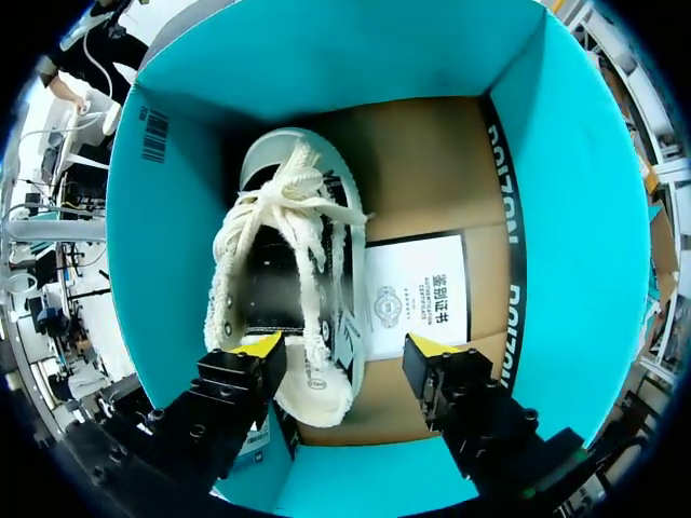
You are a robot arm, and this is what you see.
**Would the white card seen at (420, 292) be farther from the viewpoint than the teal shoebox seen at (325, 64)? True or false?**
True.

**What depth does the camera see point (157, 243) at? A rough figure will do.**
Roughly 10 centimeters from the viewpoint.

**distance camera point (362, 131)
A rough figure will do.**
Roughly 19 centimeters from the viewpoint.

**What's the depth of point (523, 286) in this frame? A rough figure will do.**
Somewhere near 16 centimeters.

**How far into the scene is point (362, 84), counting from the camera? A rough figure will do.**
Roughly 15 centimeters.

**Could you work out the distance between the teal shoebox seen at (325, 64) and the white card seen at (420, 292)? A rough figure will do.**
roughly 21 centimeters

